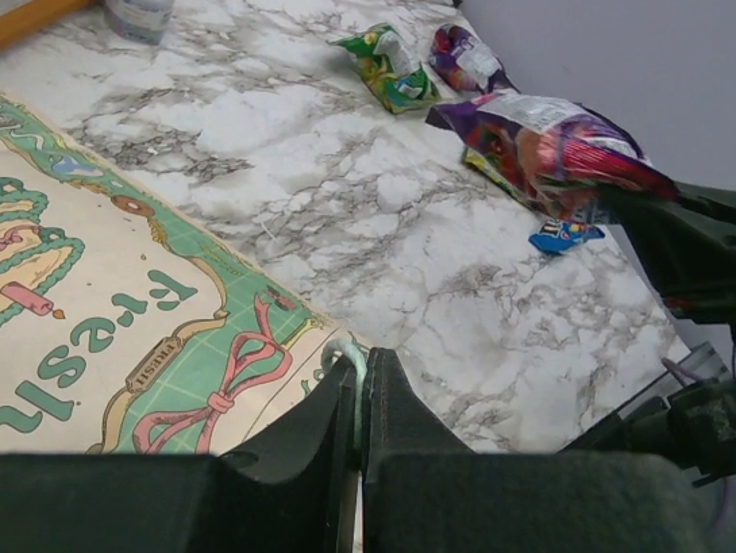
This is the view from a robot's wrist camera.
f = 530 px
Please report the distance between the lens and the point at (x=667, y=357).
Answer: 71.2 cm
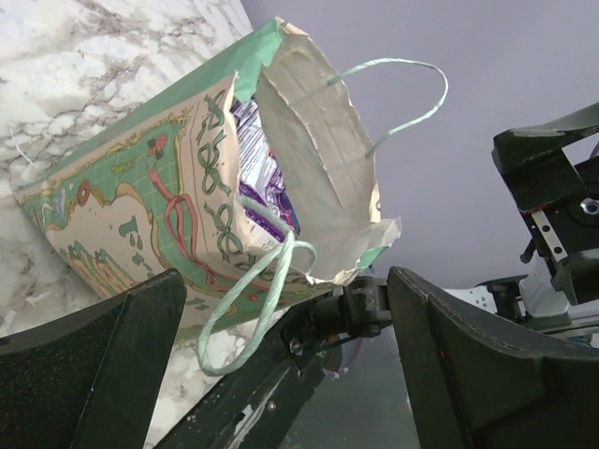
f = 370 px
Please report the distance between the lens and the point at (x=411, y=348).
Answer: 12.0 cm
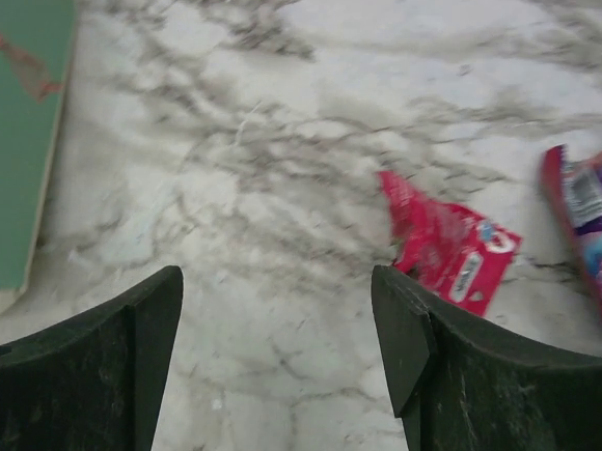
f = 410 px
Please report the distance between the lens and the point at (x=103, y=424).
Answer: 8.4 cm
